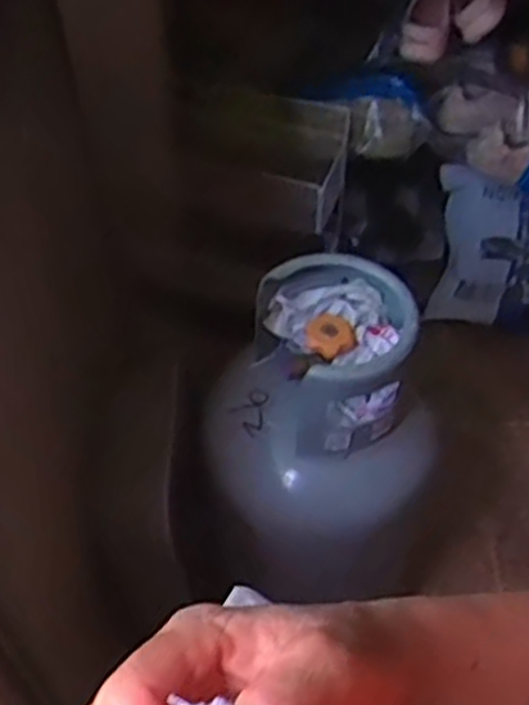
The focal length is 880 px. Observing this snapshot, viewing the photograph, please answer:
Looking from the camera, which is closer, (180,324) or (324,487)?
(324,487)

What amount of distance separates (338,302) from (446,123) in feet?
2.593

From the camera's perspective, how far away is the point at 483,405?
5.739 ft

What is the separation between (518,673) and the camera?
330 millimetres

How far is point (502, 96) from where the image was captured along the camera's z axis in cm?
161.0

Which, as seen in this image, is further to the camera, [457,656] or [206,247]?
[206,247]

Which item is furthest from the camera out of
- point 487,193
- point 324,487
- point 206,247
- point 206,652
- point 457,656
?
point 487,193

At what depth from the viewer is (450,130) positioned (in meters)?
1.691

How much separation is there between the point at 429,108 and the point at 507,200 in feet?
0.756

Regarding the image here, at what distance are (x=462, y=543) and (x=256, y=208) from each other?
25.70 inches

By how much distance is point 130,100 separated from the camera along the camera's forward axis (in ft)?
4.811

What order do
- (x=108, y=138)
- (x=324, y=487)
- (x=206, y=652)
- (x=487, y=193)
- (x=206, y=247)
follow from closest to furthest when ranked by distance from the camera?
1. (x=206, y=652)
2. (x=324, y=487)
3. (x=108, y=138)
4. (x=206, y=247)
5. (x=487, y=193)

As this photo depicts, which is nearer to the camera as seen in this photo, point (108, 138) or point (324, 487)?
point (324, 487)

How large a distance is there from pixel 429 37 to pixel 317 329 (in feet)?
2.615

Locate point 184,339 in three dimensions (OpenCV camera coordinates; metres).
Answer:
(-0.149, -0.023, 1.647)

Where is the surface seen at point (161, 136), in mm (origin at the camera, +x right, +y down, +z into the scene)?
(-167, -348, 1460)

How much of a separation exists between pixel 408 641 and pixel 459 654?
0.094ft

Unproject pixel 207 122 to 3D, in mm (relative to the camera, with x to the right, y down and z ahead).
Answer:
(-96, -385, 1515)

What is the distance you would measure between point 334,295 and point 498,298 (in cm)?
90.0

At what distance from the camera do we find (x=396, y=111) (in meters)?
1.572

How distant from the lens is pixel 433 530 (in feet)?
4.610

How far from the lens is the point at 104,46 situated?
143.7 cm

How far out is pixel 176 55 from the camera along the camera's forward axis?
1447 millimetres
